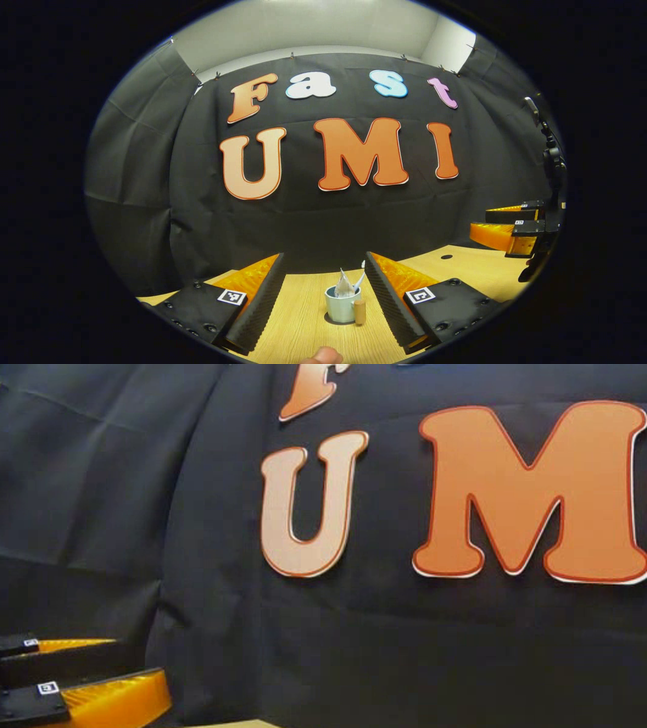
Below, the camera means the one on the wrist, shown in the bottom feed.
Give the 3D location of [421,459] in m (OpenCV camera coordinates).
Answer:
(0.159, -0.169, 0.643)

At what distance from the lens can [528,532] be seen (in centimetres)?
49.8

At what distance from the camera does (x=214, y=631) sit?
97.2cm

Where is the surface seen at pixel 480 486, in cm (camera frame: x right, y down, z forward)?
(23.2, -10.7, 55.7)

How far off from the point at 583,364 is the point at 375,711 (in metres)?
0.773

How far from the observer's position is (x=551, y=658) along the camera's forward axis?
454mm

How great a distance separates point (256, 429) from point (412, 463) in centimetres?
50.9

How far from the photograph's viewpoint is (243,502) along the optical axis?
961mm

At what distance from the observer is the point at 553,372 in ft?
1.658

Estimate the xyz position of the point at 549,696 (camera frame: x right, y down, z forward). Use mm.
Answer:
(306, 248, 449)

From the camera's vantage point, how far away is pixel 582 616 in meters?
0.431

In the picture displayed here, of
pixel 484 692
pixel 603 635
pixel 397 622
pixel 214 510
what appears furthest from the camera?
pixel 214 510

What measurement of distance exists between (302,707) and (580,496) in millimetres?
702

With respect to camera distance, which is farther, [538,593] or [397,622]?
[397,622]

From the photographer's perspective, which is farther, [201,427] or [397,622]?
[201,427]

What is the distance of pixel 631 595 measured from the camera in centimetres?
38.8

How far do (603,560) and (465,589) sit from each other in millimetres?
213

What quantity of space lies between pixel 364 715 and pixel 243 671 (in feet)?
1.186

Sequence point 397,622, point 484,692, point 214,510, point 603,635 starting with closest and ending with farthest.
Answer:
point 603,635
point 484,692
point 397,622
point 214,510

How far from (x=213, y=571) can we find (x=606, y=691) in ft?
2.951

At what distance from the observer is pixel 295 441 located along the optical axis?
0.880 m

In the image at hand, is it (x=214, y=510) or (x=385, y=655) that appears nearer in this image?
(x=385, y=655)

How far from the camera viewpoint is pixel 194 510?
1.083 meters
